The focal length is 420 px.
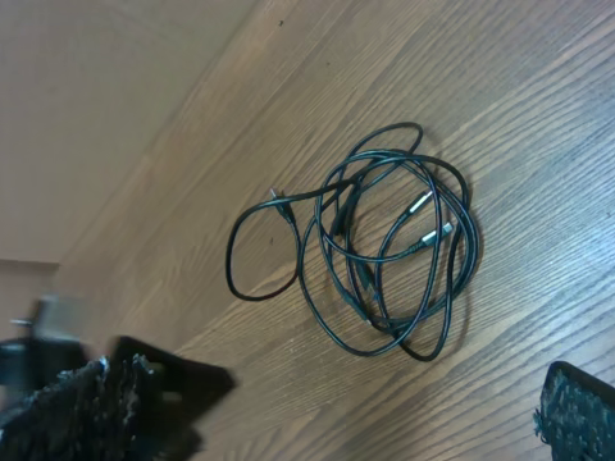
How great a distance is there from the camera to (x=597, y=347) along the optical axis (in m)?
0.273

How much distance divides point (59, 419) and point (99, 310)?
0.870 meters

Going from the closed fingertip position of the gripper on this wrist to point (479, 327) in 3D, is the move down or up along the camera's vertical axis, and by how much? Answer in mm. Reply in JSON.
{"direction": "down", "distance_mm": 46}

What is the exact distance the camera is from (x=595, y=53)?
293mm

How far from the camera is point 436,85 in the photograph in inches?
15.13

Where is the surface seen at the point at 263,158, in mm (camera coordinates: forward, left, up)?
(551, 56, 95)

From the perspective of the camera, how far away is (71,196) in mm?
847

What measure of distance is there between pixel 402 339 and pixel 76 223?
80.1 centimetres

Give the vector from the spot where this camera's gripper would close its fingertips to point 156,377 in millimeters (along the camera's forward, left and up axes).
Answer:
(134, 87, -44)

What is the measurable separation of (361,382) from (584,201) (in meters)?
0.256

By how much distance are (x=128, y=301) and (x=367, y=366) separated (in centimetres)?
52.3

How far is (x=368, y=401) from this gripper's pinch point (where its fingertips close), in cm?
33.6

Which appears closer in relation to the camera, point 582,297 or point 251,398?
point 582,297

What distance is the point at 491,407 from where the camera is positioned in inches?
12.56

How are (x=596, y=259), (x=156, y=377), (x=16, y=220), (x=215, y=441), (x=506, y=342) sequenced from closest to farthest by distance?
(x=156, y=377)
(x=596, y=259)
(x=506, y=342)
(x=215, y=441)
(x=16, y=220)

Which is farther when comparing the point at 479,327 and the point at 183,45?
the point at 183,45

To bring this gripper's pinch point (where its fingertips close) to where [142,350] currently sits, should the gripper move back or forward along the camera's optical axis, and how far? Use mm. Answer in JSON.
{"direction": "forward", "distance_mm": 145}

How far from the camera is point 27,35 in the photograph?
0.567 metres

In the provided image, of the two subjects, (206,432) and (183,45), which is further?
(183,45)

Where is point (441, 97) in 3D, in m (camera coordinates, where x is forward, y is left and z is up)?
(0.379, -0.126, 0.124)

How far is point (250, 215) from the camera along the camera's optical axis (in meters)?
0.555

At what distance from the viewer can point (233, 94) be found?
2.018 feet

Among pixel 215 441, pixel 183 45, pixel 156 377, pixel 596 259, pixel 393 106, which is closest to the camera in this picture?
pixel 156 377

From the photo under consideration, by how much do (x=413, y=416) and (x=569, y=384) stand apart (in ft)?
1.045

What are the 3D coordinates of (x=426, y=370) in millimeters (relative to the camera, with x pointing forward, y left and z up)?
(361, -106, -124)

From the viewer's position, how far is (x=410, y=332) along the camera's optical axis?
0.364 m

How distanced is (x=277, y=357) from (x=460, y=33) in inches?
15.52
